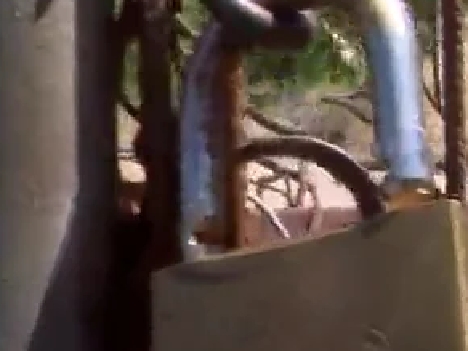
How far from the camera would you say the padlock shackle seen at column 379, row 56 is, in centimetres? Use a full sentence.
The padlock shackle seen at column 379, row 56 is at a depth of 43.4 centimetres.
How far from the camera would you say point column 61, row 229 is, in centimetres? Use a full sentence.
Point column 61, row 229 is at a depth of 42.5 centimetres.
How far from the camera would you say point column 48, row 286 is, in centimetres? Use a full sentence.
Point column 48, row 286 is at a depth of 42.3 centimetres.
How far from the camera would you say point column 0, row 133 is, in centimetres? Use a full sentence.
Point column 0, row 133 is at a depth of 42.0 centimetres.
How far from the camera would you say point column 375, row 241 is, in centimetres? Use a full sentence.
Point column 375, row 241 is at a depth of 41.0 centimetres.
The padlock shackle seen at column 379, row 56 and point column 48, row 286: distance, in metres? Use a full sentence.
The vector from the padlock shackle seen at column 379, row 56 to point column 48, row 286 has a length of 0.071 metres.
